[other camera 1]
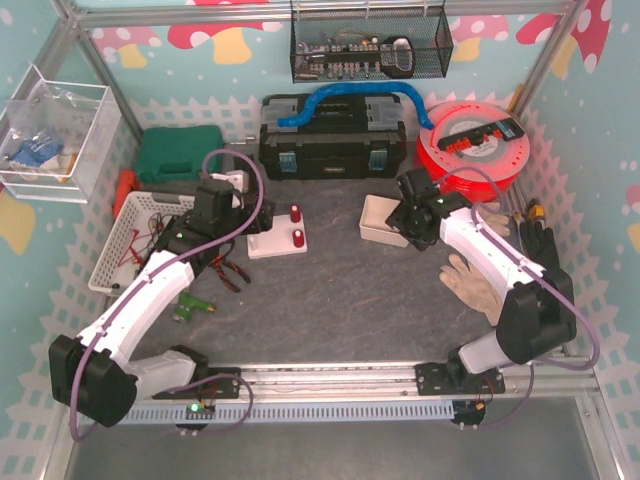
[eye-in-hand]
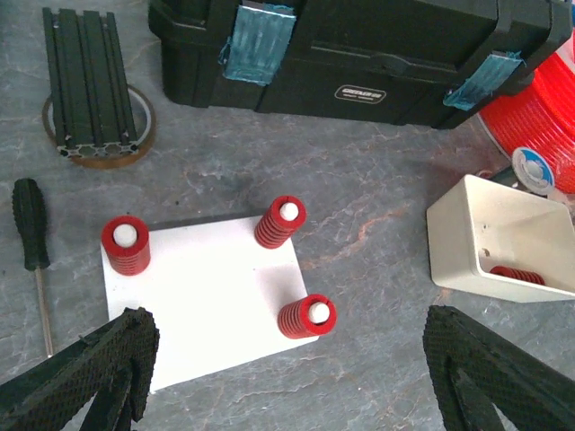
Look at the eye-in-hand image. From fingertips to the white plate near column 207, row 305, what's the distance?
8.1 in
